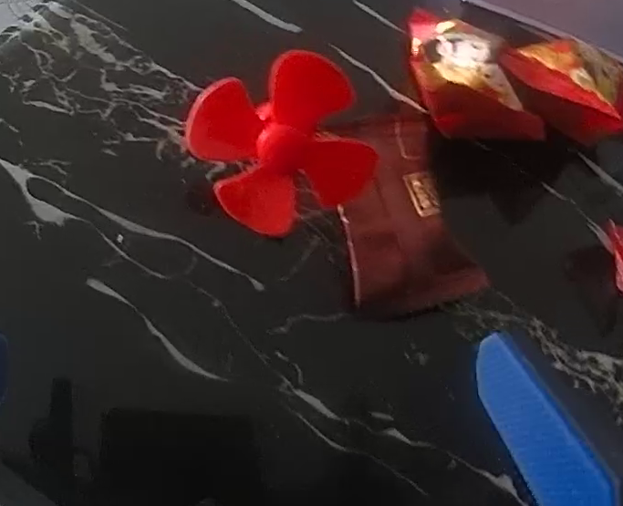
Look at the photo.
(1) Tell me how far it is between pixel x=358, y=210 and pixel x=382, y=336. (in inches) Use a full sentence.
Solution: Taking depth into account, pixel x=358, y=210 and pixel x=382, y=336 are 1.5 inches apart.
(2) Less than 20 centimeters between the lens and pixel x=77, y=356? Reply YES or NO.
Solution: YES
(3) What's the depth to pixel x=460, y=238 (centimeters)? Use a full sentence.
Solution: Measured from the camera, pixel x=460, y=238 is 18.5 centimeters away.
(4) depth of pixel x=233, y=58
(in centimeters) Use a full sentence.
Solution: From where the picture was taken, pixel x=233, y=58 is about 19.1 centimeters away.
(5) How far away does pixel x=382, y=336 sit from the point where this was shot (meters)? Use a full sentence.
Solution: Measured from the camera, pixel x=382, y=336 is 0.167 meters away.
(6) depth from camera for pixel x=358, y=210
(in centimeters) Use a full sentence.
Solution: The distance from the camera to pixel x=358, y=210 is 16.6 centimeters.
